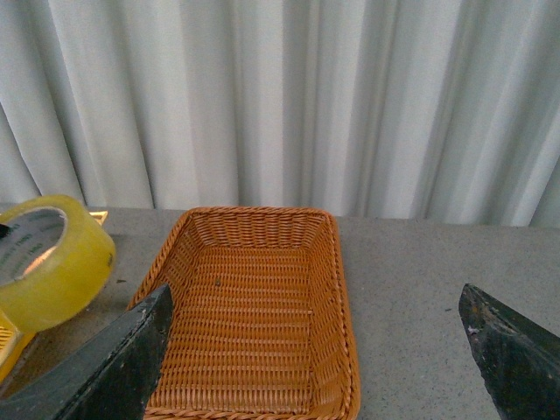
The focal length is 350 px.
(1) Right or left: which way to slide the gripper toward the basket at <261, 345>? Use a full sentence.
Solution: Relative to the gripper, the basket at <261, 345> is on the left.
(2) Determine if the end effector, advanced 13 cm along its pointing direction, would still be short of the basket at <261, 345>.
Solution: Yes.
(3) In the wrist cam view, is the basket at <261, 345> up or down from where the gripper points, and by how much, in cm? Use a full sentence.
Solution: In the gripper's frame, the basket at <261, 345> sits relative to its pointing line, up or down, at 26.4 cm down.
